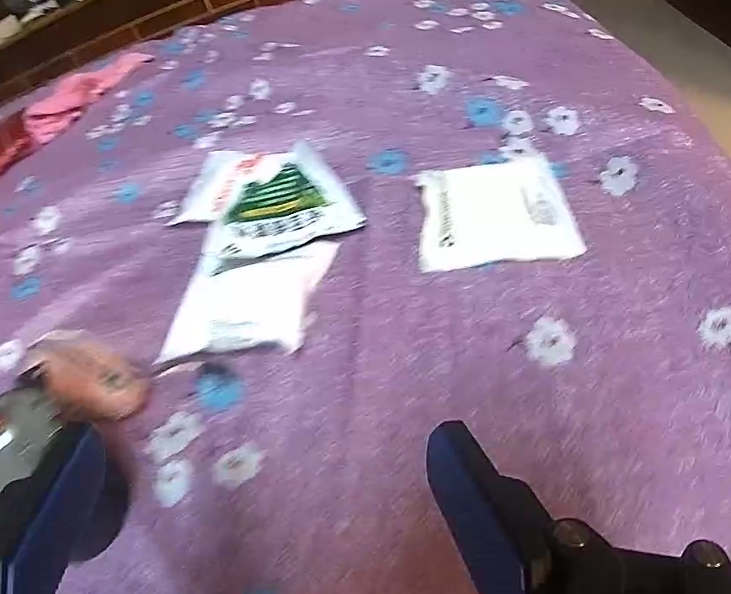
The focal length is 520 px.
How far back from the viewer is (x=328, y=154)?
32.5 cm

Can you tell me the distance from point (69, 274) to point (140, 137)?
185 mm

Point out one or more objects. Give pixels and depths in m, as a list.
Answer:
- purple floral cloth (521, 438): 0.175 m
- white packet (501, 216): 0.247 m

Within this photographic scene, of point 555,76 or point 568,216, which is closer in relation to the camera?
point 568,216

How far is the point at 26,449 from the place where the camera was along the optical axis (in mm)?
149

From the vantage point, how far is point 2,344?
0.270 m

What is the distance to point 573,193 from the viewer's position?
25.4cm

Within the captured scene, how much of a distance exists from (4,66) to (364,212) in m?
1.448

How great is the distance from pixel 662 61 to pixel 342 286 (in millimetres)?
2223

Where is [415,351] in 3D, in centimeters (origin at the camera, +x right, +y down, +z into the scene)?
(2.1, 2.2, 21.1)

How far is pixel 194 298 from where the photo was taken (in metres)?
0.258

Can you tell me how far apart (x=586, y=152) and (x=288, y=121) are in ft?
0.700

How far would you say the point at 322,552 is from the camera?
0.159m

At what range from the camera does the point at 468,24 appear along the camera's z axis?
0.441m

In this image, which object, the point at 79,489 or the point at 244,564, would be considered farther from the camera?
the point at 244,564

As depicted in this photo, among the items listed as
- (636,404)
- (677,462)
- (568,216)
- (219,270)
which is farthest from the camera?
(219,270)

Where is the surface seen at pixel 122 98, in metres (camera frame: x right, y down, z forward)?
(-0.267, -0.227, 0.508)

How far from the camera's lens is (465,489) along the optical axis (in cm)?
9.7
